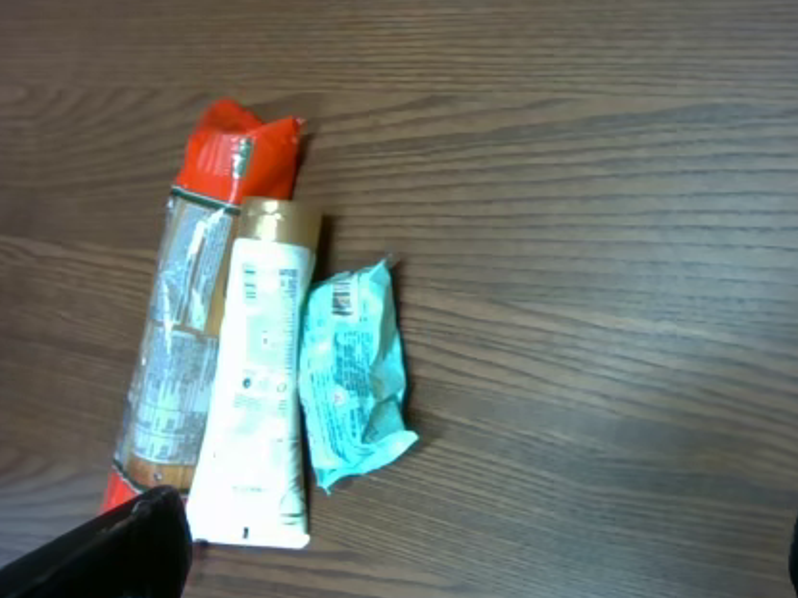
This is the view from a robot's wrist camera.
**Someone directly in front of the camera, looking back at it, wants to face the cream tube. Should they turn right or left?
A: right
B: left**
A

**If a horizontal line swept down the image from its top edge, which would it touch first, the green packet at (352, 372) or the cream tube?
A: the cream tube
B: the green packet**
B

